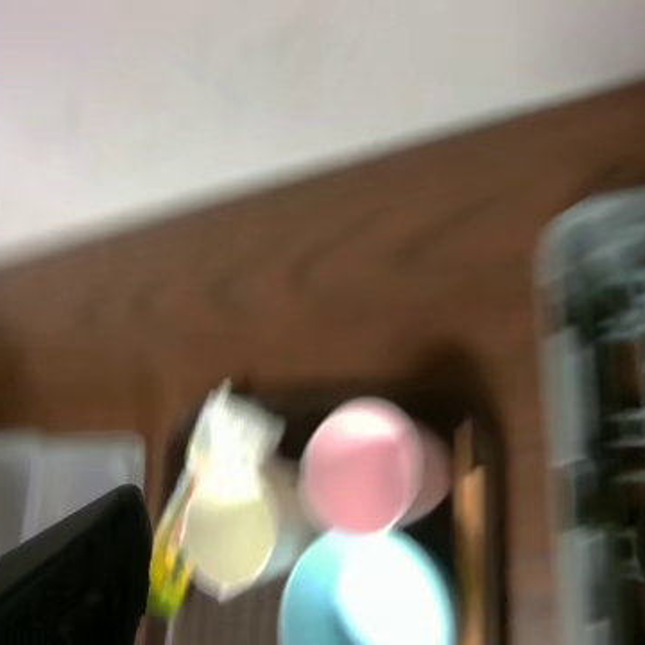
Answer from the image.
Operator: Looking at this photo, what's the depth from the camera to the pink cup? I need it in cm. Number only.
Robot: 35.2
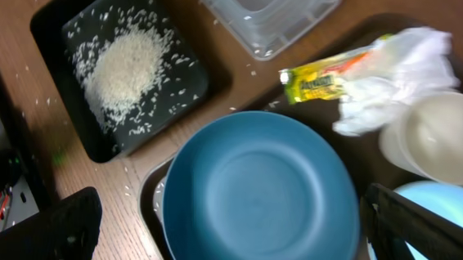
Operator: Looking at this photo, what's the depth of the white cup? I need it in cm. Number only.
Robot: 22.4
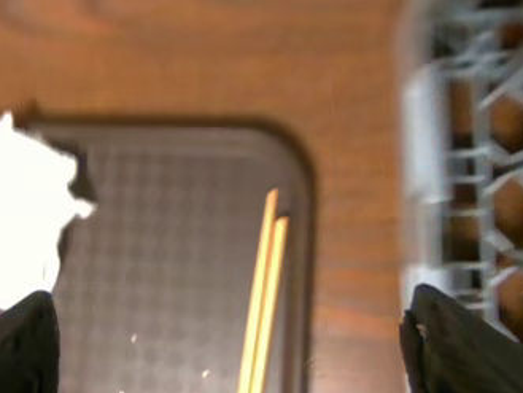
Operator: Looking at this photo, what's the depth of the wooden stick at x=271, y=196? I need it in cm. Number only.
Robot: 35.5
